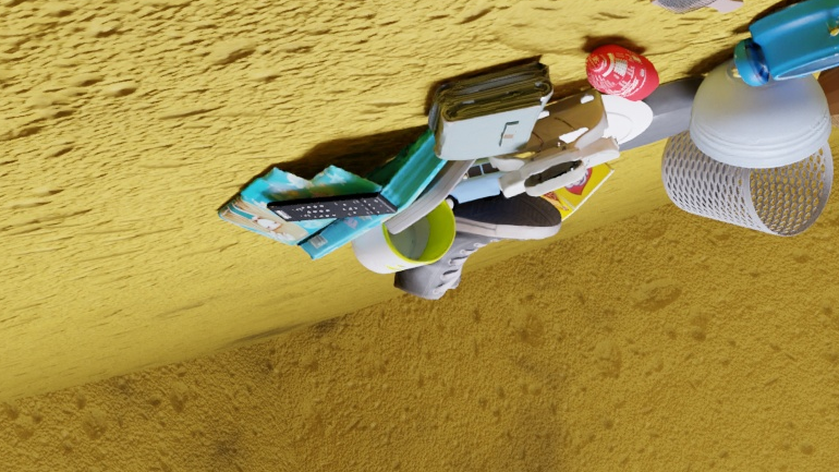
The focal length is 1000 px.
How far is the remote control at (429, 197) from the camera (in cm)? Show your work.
Opposite edges: (391, 233), (470, 159)
Actual size across the line of sight ≈ 10.8 cm
Apparent size = √((470 - 391)² + (233 - 159)²) = 108 px
Depth = focal length · actual size / apparent size = 1000 · 10.8 / 108 = 100.0 cm
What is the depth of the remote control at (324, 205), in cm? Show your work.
Opposite edges: (273, 213), (390, 202)
Actual size across the line of sight ≈ 10.7 cm
Apparent size = √((390 - 273)² + (213 - 202)²) = 118 px
Depth = focal length · actual size / apparent size = 1000 · 10.7 / 118 = 90.7 cm
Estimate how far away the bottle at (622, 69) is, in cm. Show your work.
Opposite edges: (586, 72), (657, 72)
Actual size across the line of sight ≈ 6.2 cm
Apparent size = 657 - 586 = 71 px
Depth = focal length · actual size / apparent size = 1000 · 6.2 / 71 = 87.3 cm
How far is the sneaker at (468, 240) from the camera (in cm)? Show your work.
Opposite edges: (394, 283), (547, 200)
Actual size across the line of sight ≈ 21.8 cm
Apparent size = √((547 - 394)² + (283 - 200)²) = 174 px
Depth = focal length · actual size / apparent size = 1000 · 21.8 / 174 = 125.3 cm
